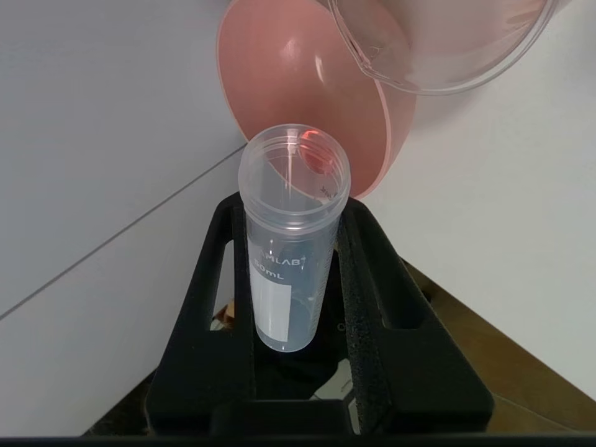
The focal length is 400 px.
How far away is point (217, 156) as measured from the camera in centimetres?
46.7

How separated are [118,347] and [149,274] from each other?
13.1 centimetres

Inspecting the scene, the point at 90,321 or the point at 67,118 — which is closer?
the point at 67,118

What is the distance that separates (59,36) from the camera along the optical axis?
0.25 meters

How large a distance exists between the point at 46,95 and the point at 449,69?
0.891 feet

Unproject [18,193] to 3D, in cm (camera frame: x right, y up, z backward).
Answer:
(-21.7, 2.3, -29.1)

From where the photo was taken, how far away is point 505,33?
8.84 inches

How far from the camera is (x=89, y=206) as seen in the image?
35.5cm

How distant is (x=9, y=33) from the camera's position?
8.84 inches

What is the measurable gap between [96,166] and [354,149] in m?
0.22

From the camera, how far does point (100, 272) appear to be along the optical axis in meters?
0.42

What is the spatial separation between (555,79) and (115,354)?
57.1 centimetres

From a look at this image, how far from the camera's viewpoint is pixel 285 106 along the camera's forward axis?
0.33 meters

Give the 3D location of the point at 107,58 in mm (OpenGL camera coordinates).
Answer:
(-142, 124, -284)

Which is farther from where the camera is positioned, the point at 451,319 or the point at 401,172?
the point at 451,319

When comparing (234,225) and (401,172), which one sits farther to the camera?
(401,172)

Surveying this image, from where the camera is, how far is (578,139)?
9.18 inches
